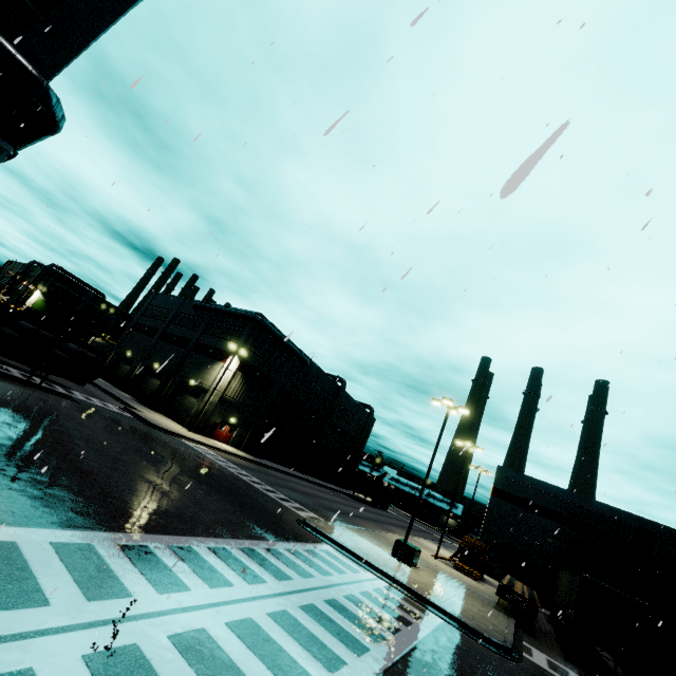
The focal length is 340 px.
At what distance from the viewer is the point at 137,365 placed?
45281 mm

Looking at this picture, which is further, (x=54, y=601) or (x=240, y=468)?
(x=240, y=468)

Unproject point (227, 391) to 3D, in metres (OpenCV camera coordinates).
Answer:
(-12.49, 6.04, 38.25)

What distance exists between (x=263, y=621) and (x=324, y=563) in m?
6.89

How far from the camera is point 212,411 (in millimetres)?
37094

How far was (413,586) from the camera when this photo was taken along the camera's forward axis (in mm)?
15359

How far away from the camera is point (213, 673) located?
17.2 feet

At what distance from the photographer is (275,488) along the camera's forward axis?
2650 cm

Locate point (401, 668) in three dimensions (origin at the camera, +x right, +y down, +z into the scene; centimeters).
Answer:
(154, 798, 817)

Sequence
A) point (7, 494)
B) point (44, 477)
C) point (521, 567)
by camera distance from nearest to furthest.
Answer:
point (7, 494), point (44, 477), point (521, 567)

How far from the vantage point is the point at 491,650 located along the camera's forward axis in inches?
495

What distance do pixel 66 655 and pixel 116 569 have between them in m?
2.47

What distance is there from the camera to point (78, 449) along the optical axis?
42.3ft

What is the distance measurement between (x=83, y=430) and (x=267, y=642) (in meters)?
14.4

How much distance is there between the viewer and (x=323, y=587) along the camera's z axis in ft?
35.7

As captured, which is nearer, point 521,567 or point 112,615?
point 112,615

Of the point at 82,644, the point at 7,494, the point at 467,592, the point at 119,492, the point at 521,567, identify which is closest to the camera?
the point at 82,644

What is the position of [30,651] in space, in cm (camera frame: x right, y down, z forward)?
(-382, 388, 419)

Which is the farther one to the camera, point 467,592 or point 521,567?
point 521,567

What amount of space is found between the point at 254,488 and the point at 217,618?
16491 millimetres

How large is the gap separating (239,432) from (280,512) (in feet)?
77.9

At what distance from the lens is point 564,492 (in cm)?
3491

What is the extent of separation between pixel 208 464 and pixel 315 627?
17.2 meters
